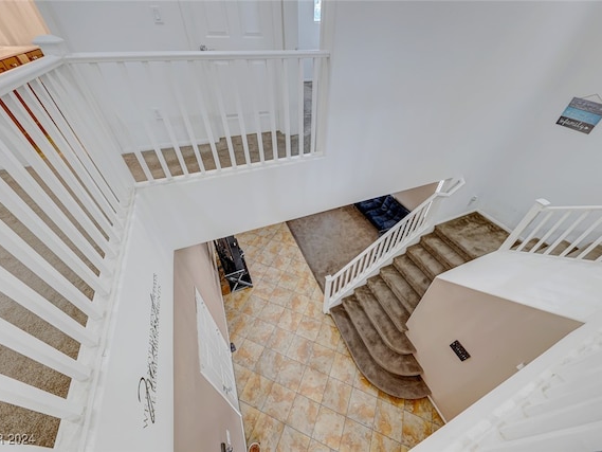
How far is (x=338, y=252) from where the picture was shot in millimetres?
4884

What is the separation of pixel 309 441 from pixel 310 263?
255 cm

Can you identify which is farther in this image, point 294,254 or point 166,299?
point 294,254

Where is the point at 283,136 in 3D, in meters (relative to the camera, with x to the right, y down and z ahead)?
(-0.18, -0.98, 2.68)

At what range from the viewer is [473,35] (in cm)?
195

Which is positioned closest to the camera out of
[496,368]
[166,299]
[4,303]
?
[4,303]

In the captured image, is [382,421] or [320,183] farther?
[382,421]

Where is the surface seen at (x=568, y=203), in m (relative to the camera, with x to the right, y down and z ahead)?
(3.26, -0.27, 2.78)

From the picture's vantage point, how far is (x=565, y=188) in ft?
9.20

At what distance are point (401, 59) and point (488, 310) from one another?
2.15m

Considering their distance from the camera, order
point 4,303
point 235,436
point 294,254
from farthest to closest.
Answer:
point 294,254 > point 235,436 > point 4,303

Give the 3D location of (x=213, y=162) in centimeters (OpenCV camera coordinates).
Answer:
(-77, -56, 222)

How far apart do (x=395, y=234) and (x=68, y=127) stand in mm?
3407

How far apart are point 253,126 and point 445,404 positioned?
12.2 ft

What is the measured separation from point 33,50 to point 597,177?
6110 millimetres

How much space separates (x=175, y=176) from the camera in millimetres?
1916

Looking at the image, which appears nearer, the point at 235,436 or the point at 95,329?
the point at 95,329

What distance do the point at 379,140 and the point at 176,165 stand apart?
5.97ft

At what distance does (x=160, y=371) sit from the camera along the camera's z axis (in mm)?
1187

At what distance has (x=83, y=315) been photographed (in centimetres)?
113

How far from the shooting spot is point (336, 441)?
8.51 feet

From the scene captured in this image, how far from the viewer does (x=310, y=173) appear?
7.10 ft

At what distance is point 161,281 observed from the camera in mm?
1552
